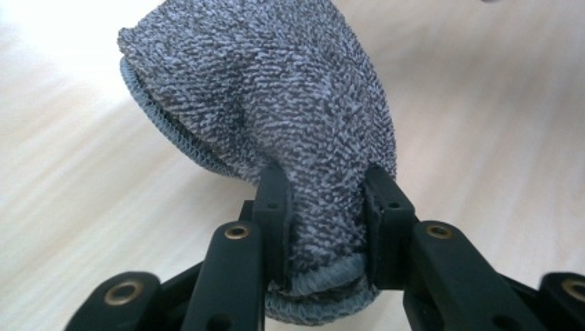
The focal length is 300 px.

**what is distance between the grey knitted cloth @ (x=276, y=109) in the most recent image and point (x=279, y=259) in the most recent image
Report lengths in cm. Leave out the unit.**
4.4

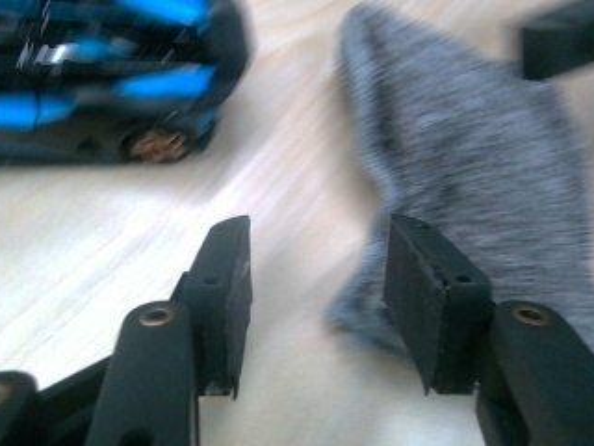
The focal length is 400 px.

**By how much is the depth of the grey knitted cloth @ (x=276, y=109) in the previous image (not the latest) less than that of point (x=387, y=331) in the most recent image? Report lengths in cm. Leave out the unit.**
3.3

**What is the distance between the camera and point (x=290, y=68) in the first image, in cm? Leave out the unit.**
9.4

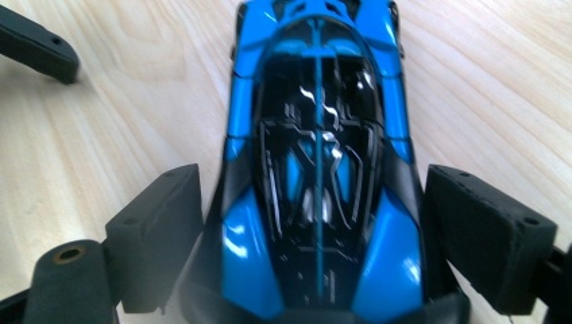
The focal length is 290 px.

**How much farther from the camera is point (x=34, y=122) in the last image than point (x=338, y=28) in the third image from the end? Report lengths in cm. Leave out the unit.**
2.9

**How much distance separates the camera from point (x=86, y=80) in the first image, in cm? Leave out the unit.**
22.7

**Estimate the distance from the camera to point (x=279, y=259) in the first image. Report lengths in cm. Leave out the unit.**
7.5

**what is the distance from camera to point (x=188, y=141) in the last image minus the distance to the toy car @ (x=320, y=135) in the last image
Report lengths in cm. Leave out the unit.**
3.9

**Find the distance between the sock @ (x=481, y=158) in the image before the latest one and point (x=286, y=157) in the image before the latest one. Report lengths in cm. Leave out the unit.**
7.0

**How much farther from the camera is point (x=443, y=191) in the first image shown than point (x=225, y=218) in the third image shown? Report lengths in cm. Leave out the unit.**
13.8

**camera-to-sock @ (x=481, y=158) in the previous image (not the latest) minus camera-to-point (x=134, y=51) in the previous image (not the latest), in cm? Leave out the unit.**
2.1

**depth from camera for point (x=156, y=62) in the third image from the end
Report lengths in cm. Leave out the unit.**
9.7

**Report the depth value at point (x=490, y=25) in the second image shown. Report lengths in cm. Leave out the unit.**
22.6

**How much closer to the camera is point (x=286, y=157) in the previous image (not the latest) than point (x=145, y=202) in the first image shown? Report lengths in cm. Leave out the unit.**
3.4

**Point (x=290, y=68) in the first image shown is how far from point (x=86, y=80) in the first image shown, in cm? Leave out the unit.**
20.9

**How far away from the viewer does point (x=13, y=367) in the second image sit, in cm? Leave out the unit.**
10.6

